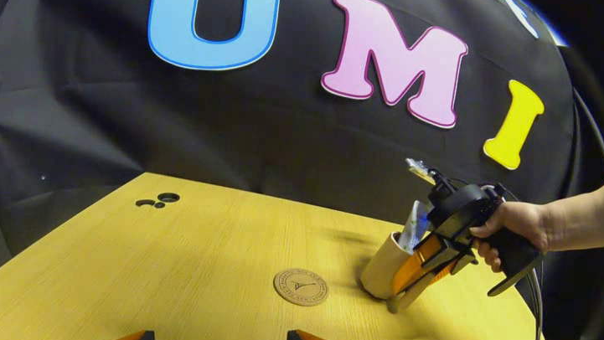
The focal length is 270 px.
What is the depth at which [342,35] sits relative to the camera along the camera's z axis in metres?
0.545

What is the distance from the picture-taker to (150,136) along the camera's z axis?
599 millimetres

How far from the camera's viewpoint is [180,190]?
0.618 meters

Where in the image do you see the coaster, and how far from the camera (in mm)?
(301,287), 382 mm

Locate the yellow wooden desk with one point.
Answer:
(192, 279)

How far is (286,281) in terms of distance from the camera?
0.386 metres

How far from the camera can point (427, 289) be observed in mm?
479

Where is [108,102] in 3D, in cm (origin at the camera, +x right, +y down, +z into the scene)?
(-45.1, -21.8, 52.2)

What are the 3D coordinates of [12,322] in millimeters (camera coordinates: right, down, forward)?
(-314, 182, 113)

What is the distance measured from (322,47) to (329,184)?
39.1cm

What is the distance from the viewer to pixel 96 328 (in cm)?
17.8

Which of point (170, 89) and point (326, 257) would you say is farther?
point (170, 89)

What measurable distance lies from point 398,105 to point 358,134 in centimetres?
13.4

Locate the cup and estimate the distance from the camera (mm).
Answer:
[384,269], 395 mm

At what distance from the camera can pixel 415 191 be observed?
71.8 cm

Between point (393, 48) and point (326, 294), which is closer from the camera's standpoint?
point (326, 294)

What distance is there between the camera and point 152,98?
1.839 feet

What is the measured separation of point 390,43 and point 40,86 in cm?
85.2

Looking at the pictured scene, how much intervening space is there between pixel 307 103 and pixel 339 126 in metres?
0.098

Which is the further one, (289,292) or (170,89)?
(170,89)

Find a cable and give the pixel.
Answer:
[539,331]
